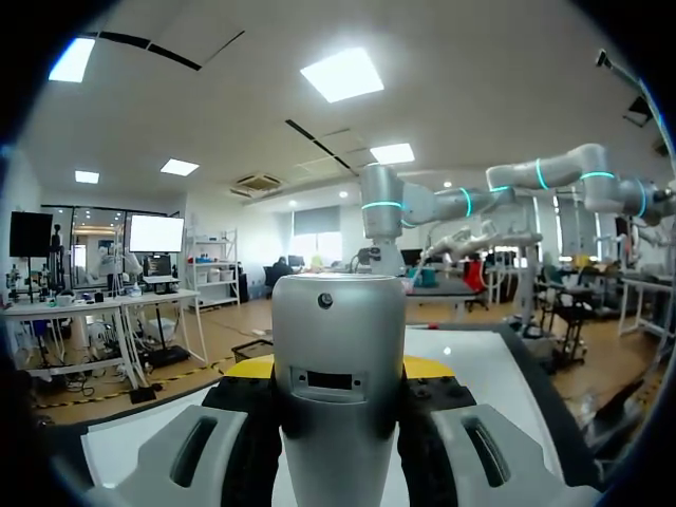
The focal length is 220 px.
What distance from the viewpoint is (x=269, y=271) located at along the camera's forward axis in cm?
559.1

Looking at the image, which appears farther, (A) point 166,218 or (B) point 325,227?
(B) point 325,227

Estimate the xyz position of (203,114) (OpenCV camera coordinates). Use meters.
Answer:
(-1.561, -1.640, 1.733)

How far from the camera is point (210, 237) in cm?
436.7

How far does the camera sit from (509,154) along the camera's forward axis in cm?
254.4

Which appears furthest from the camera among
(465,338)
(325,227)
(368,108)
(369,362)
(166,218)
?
(325,227)

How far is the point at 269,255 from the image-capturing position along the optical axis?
18.980 ft

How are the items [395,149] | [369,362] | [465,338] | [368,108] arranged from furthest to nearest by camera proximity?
[395,149]
[368,108]
[465,338]
[369,362]

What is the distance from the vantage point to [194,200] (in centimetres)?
408.6

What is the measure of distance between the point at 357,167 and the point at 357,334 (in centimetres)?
405.4

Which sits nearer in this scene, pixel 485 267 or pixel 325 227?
pixel 485 267

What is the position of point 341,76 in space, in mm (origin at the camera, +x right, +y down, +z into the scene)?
(-11, -1603, 1454)

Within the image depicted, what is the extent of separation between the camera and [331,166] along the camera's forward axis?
11.981 ft

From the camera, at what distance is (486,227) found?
1.342 meters

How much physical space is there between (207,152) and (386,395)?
11.882 ft

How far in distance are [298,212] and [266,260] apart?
5.001 ft

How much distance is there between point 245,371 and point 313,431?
0.137 feet

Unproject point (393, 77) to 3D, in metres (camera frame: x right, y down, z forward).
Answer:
(0.467, -1.699, 1.513)

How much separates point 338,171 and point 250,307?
10.862ft

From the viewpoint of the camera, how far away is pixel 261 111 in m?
1.946

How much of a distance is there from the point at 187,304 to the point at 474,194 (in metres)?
5.169

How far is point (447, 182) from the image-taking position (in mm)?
3914

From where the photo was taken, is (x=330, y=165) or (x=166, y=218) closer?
(x=166, y=218)
